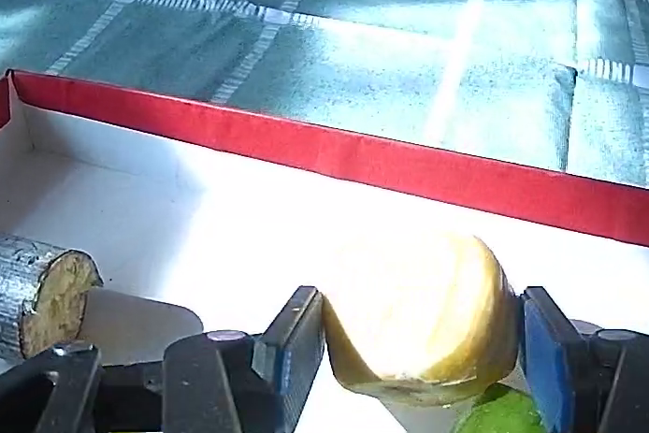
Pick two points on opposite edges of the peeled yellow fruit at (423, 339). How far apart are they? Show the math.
Real span ~ 3.4 cm
Opposite edges: (407, 231), (433, 404)
Apparent span = sqrt((433 - 407)**2 + (404 - 231)**2) = 175 px
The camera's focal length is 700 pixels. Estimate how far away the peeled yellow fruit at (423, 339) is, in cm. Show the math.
Depth = focal length * real span / apparent span = 700 * 3.4 / 175 = 13.6 cm
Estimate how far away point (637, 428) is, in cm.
6.9
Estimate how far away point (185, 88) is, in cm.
29.0
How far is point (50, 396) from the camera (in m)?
0.072
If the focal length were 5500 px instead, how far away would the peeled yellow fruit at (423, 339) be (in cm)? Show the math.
Depth = focal length * real span / apparent span = 5500 * 3.4 / 175 = 106.9 cm
